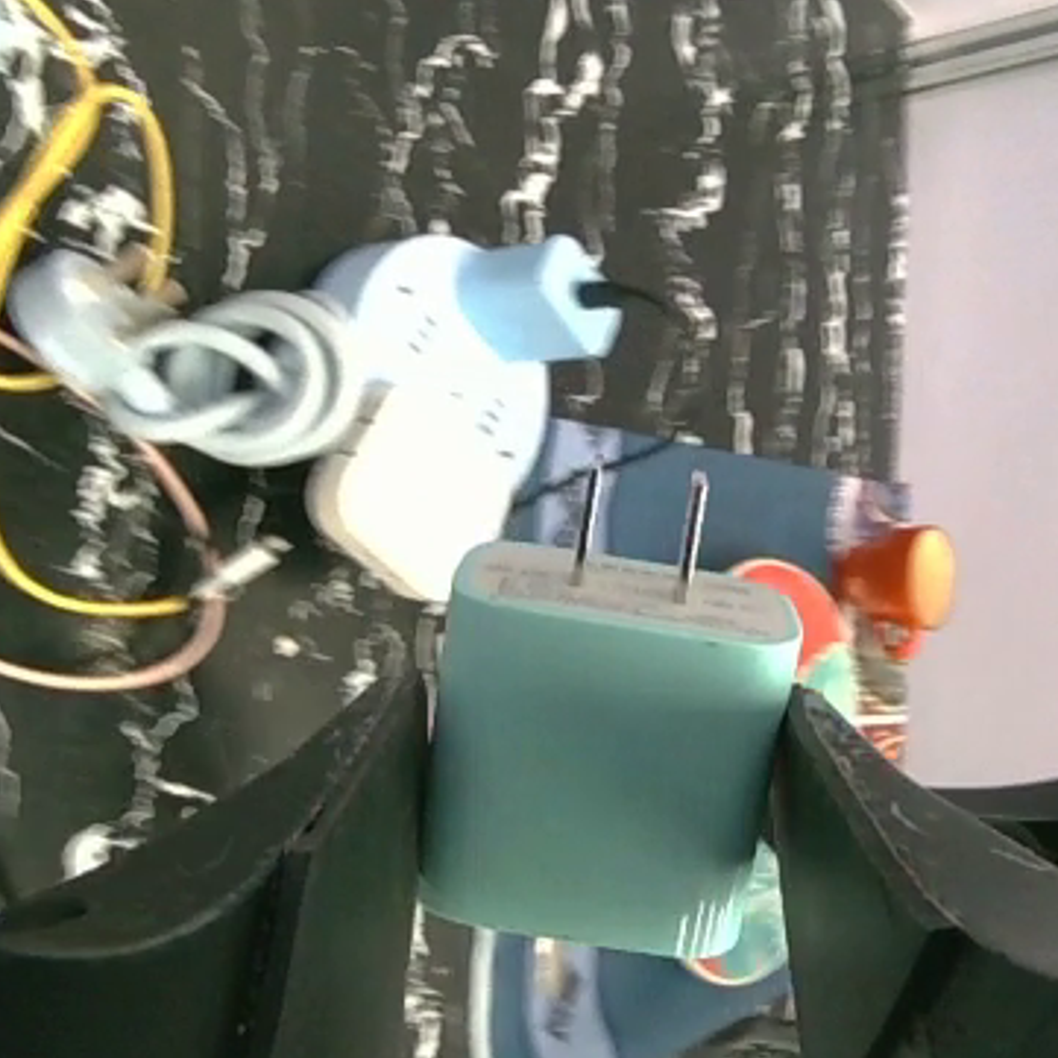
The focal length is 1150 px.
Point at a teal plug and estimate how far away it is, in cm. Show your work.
Pixel: (611, 687)
Opposite edges: (572, 939), (635, 560)
Apparent size = √((635 - 572)² + (939 - 560)²) = 384 px
Physical size ≈ 4.7 cm
Depth = focal length · physical size / apparent size = 1150 · 4.7 / 384 = 14.1 cm
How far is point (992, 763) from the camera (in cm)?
79.7
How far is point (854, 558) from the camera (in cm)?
71.7
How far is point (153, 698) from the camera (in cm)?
35.1
